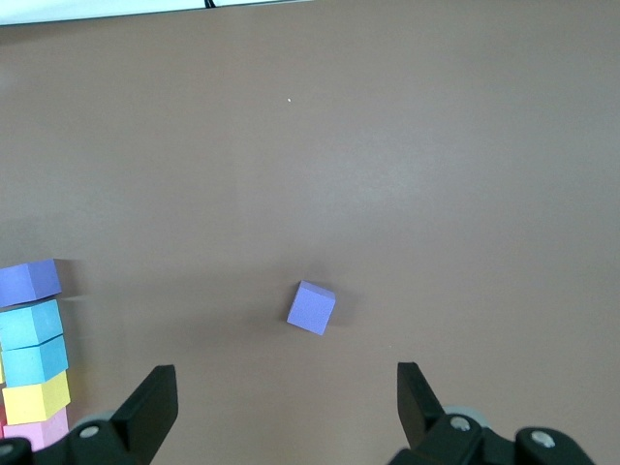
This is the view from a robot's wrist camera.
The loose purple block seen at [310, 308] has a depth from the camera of 586 millimeters.
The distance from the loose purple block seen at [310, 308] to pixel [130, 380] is 354 millimeters.
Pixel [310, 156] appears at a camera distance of 628 millimeters.
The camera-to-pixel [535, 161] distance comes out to 623 millimeters.
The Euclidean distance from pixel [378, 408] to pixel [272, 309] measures 254 millimeters.
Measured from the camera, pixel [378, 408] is 652 millimeters away.
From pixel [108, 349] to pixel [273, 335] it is 293 millimeters.
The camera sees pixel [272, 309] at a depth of 644 millimeters.
